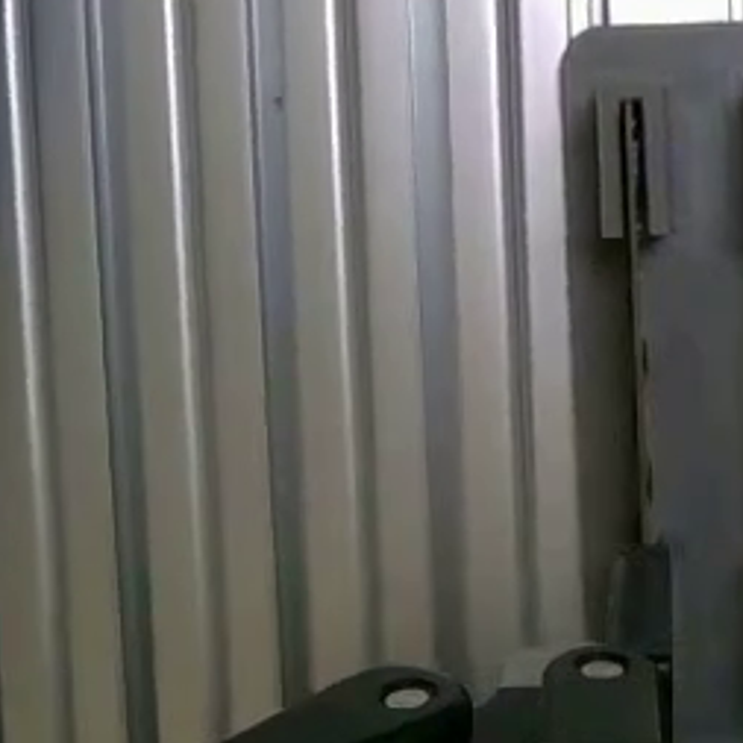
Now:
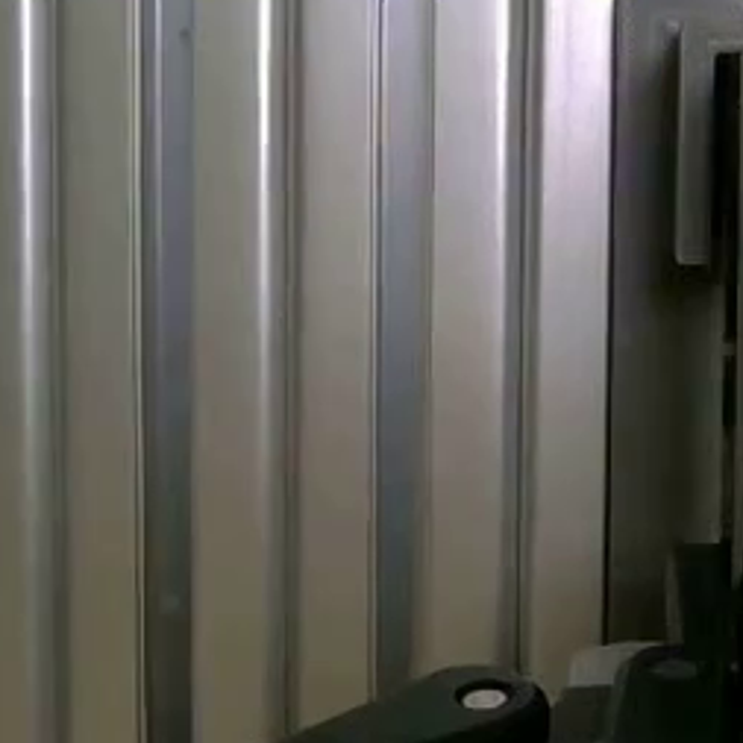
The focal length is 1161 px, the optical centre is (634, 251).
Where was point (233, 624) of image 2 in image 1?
[332, 492]
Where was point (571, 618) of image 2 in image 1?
[557, 478]
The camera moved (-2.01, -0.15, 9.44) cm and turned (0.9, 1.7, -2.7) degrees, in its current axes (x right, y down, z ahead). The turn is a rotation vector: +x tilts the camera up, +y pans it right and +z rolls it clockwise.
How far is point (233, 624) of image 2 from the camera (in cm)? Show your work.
In image 1: (332, 492)
Lens distortion: small
With the camera's turn undone = (332, 492) rotated by (-0.9, -1.7, 2.7) degrees = (282, 498)
Shift in y = 498 - 624 = -126 px
Pixels from centre = 498 - 251 = 247 px
Depth = (focal length · move down - pixels from centre · move ahead) / shift = (1161 · (-0.15) - 247 · 9.44) / (-126) = (-174.15 - 2331.68) / (-126) = -2505.83 / (-126) = 19.9 cm
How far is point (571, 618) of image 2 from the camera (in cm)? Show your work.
In image 1: (557, 478)
Lens distortion: small
With the camera's turn undone = (557, 478) rotated by (-0.9, -1.7, 2.7) degrees = (511, 493)
Shift in y = 493 - 618 = -125 px
Pixels from centre = 493 - 251 = 242 px
Depth = (focal length · move down - pixels from centre · move ahead) / shift = (1161 · (-0.15) - 242 · 9.44) / (-125) = (-174.15 - 2284.48) / (-125) = -2458.63 / (-125) = 19.7 cm
